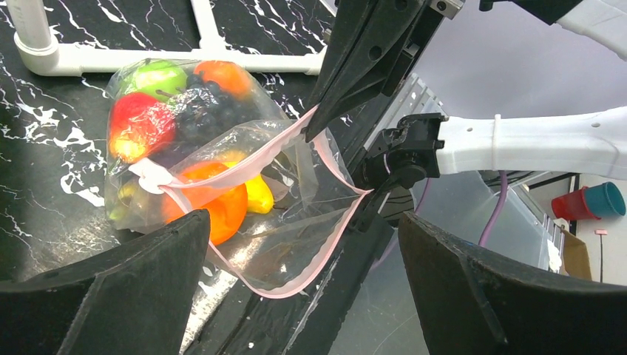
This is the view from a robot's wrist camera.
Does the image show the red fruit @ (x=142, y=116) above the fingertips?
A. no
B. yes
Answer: B
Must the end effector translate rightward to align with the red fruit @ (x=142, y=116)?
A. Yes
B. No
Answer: B
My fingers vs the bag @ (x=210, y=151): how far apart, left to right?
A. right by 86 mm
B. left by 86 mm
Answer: B
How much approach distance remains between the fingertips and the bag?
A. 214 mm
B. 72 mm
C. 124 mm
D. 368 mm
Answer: C
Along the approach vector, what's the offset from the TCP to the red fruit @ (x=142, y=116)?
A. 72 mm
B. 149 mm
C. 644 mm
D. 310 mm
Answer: B
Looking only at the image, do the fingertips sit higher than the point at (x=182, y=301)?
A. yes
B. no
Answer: A
